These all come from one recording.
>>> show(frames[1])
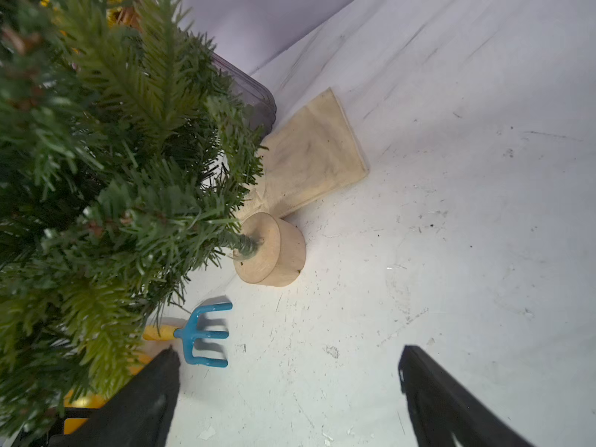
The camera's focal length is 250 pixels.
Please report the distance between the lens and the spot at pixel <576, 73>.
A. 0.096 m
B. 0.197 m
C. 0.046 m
B
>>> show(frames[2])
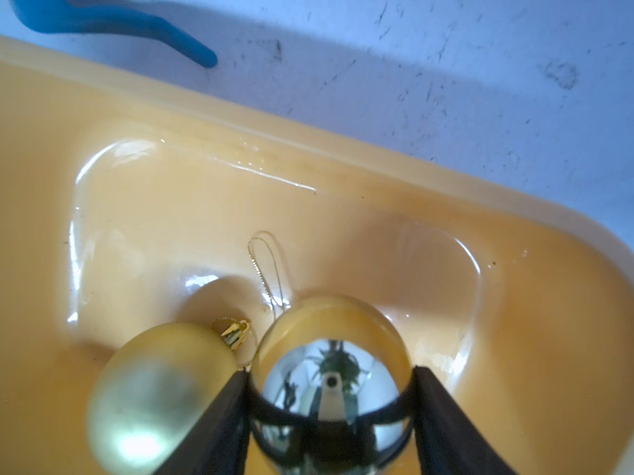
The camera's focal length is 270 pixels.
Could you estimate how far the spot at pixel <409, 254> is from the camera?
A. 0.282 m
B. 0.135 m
B
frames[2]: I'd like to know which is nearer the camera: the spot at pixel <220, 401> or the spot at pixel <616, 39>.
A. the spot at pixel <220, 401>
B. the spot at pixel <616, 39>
A
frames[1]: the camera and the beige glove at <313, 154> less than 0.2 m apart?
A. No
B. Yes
A
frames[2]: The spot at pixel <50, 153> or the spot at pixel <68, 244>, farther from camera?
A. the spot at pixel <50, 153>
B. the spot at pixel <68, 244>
B
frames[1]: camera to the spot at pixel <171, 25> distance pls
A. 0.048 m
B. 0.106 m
B
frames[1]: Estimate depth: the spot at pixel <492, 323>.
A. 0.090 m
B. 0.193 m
B
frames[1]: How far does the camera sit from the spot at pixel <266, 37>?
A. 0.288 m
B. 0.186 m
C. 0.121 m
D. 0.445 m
D
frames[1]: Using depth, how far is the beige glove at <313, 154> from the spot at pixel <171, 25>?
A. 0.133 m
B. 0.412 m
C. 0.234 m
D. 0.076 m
C
